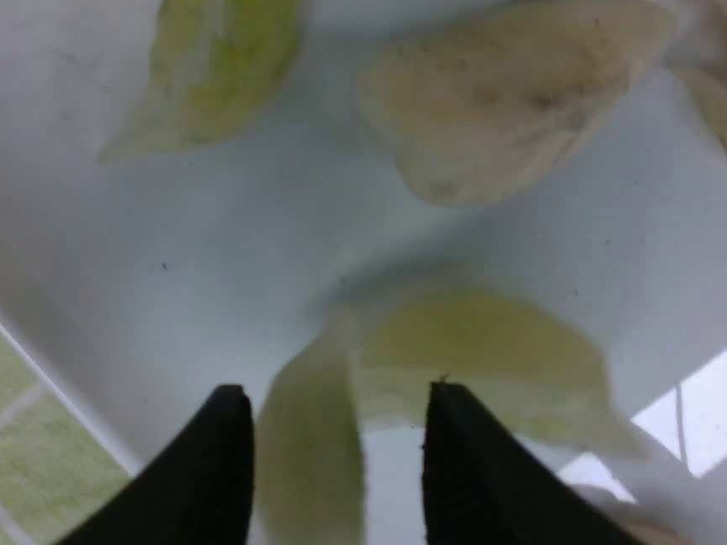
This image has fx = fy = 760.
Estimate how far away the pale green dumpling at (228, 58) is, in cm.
12.5
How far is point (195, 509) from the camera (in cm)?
8.0
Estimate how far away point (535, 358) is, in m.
0.151
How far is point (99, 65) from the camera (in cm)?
13.4
